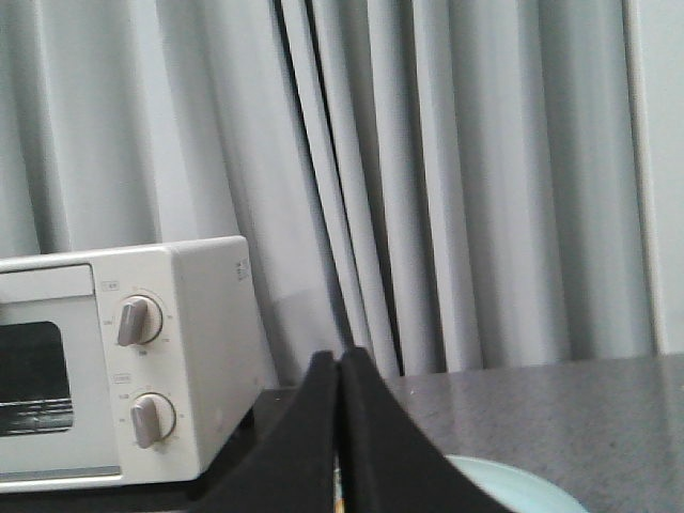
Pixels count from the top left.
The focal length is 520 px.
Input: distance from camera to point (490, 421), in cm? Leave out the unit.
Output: 52.0
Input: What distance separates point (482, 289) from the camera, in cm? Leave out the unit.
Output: 71.0
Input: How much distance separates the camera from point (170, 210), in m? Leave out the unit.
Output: 0.711
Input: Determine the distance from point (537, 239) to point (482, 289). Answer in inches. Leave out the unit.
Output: 3.8
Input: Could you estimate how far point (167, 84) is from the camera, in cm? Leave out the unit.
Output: 69.8
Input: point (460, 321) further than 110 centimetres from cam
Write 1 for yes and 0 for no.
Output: 0
